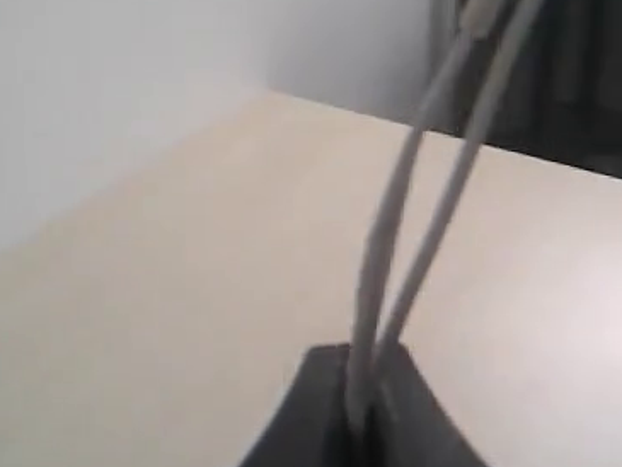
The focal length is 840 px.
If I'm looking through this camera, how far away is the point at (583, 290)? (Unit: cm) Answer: 67
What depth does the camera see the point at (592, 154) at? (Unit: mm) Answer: 2458
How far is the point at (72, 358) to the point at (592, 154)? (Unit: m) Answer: 2.13
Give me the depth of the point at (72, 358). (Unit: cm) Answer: 60
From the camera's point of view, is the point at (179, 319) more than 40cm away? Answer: Yes.
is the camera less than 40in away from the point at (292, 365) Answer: Yes.
